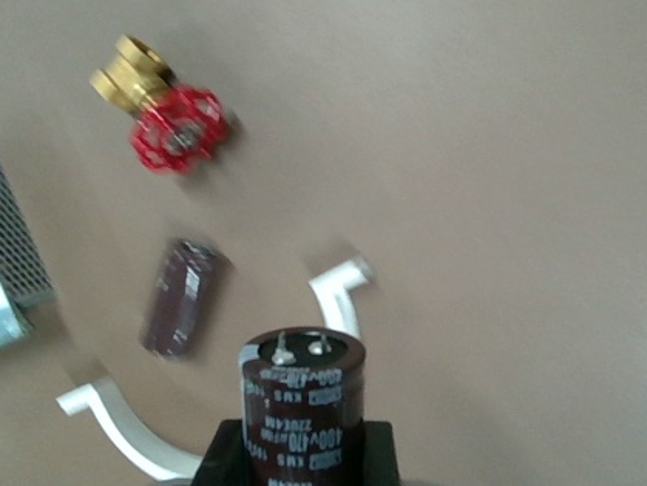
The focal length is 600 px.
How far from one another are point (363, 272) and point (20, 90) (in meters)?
0.236

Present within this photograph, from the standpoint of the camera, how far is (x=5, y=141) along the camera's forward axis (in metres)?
0.371

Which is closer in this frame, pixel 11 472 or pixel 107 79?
pixel 107 79

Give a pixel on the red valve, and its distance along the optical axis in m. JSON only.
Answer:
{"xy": [175, 133], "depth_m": 0.302}

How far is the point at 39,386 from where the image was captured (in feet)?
1.256

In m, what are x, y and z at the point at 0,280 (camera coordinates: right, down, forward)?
(-0.181, 0.021, 0.339)

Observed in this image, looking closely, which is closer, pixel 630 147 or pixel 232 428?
pixel 232 428

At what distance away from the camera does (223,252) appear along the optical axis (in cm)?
34.3

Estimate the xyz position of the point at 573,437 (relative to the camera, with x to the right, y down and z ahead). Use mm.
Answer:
(131, 102, 306)

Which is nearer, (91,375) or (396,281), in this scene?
(396,281)

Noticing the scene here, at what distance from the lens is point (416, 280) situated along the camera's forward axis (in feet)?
1.045

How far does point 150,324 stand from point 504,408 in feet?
0.653

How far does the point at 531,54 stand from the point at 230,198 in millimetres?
176

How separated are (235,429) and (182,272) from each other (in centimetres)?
18.8

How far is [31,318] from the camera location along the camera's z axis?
37.8 cm

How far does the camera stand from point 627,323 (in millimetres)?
295

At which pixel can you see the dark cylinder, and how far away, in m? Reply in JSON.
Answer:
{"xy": [179, 298], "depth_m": 0.333}

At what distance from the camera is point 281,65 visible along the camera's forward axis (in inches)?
12.78

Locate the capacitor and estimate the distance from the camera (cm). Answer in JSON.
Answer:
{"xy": [301, 437], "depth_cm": 13.9}

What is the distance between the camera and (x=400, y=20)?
12.09 inches
